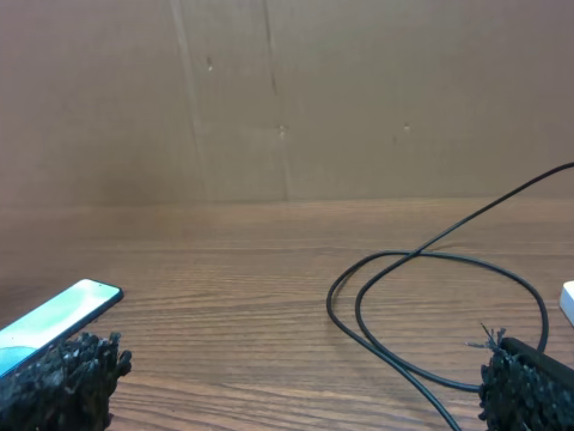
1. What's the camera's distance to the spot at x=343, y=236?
0.515 m
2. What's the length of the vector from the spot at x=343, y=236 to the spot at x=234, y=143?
0.247 m
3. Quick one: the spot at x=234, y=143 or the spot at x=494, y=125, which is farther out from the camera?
the spot at x=234, y=143
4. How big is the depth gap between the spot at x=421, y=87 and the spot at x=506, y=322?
0.206 m
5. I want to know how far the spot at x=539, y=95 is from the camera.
0.512 m
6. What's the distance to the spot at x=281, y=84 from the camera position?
0.579 m
